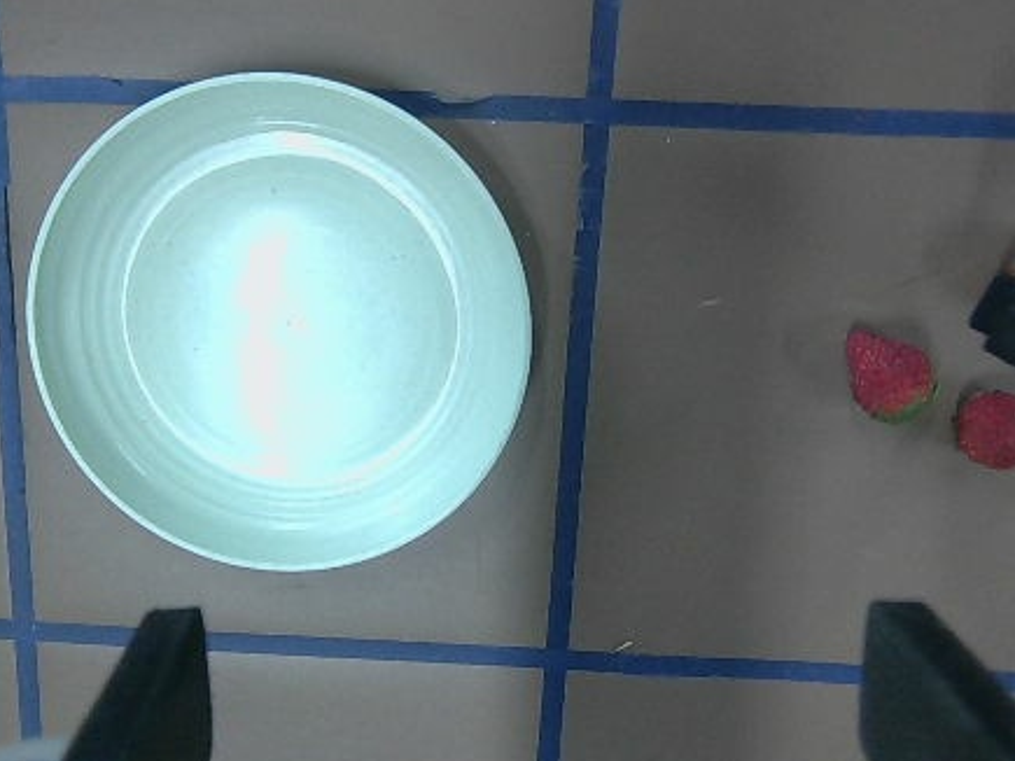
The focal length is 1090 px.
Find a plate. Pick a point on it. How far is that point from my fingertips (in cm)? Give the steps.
Where the fingertips would meet: pixel (533, 628), depth ~ 15.9 cm
Plate: pixel (278, 302), depth ~ 43.5 cm
Forward = object depth - fingertip depth = 43.5 - 15.9 = 27.6 cm
Right of the fingertips ~ -8.1 cm
Down from the fingertips ~ -6.3 cm
Straight-line distance = sqrt(forward**2 + right**2 + down**2) = sqrt(27.6**2 + (-8.1)**2 + (-6.3)**2) = 29.4 cm
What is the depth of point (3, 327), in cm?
44.8
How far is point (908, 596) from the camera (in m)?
0.468
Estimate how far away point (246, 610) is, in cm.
47.9
